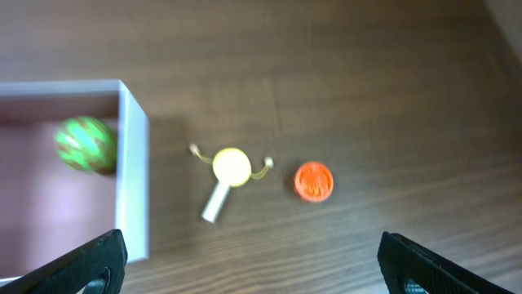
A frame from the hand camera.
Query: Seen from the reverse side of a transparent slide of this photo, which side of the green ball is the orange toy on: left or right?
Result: Left
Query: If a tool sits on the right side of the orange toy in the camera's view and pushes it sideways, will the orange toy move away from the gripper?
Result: No
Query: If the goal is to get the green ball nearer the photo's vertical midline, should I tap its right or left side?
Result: Left
